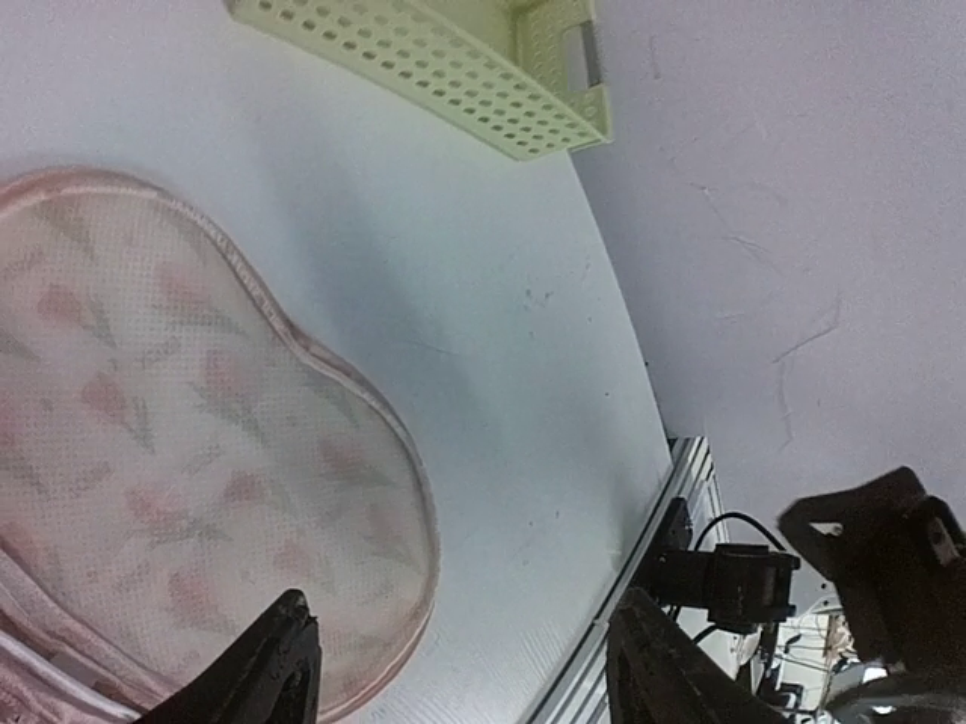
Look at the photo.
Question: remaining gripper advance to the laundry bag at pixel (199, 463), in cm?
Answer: around 10.6 centimetres

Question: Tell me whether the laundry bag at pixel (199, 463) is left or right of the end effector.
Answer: left

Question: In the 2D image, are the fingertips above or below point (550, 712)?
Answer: above

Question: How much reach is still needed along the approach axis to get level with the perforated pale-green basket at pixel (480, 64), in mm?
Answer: around 274 millimetres

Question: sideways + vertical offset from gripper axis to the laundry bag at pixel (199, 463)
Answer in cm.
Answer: left by 12.2 centimetres, then down by 4.7 centimetres

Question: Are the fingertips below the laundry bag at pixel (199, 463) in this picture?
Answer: yes

